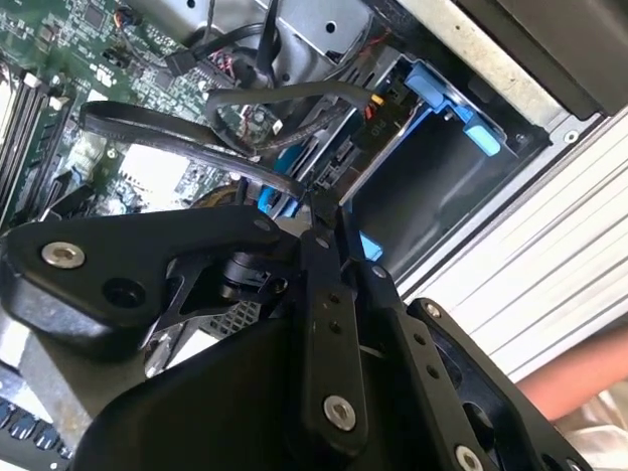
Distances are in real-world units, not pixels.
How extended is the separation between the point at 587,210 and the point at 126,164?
39.2 cm

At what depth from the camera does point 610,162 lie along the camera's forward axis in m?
0.323

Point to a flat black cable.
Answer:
(192, 132)

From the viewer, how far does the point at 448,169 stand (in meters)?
0.226

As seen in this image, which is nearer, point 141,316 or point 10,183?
point 141,316

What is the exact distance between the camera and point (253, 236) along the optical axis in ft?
0.338

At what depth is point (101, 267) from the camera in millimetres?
70

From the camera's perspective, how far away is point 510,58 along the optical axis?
140 millimetres

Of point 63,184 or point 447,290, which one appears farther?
point 447,290

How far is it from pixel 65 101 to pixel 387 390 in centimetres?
32.3

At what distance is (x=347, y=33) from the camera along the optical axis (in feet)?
0.661

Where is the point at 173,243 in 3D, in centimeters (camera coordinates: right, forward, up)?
(-3.0, 8.5, -0.2)

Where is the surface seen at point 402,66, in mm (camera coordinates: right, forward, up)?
(36, 161, 68)

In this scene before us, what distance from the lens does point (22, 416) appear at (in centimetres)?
31.8

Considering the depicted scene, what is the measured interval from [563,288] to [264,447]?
1.350 ft

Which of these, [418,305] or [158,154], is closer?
[418,305]

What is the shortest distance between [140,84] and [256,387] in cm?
29.2

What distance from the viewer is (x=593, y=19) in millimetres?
133
